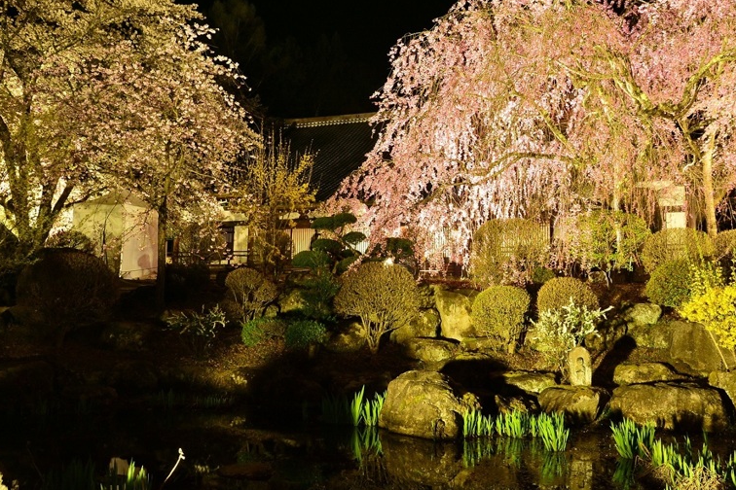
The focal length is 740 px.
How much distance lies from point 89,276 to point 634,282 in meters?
9.63

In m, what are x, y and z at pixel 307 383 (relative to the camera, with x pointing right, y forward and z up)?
(-0.89, 10.84, -2.03)

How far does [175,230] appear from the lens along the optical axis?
16.1 metres

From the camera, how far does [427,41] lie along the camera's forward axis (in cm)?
1312

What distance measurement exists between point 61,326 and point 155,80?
5393mm

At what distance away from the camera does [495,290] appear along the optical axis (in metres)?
11.9

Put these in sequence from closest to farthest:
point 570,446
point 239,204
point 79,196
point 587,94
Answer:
point 570,446
point 587,94
point 79,196
point 239,204

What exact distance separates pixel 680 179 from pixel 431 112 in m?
4.41

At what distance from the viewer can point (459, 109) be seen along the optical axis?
1232cm

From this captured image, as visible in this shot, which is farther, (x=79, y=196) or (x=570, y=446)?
(x=79, y=196)

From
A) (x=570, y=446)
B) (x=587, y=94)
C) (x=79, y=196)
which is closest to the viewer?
(x=570, y=446)

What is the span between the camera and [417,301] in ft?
41.6

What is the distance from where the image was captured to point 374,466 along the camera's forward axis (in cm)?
777

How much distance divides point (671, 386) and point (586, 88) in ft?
16.9

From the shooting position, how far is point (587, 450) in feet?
27.0

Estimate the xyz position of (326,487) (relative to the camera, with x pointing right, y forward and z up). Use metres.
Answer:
(-0.39, 7.03, -2.30)

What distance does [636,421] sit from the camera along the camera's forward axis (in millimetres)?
9337

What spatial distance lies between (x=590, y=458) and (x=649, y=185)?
6700mm

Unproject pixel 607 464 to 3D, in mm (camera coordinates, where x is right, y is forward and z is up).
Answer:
(2478, 7686, -2266)

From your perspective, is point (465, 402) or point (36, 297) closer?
point (465, 402)

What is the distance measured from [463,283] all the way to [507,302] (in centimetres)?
236

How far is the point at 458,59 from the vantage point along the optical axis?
41.5 feet

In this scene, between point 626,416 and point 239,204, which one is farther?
point 239,204
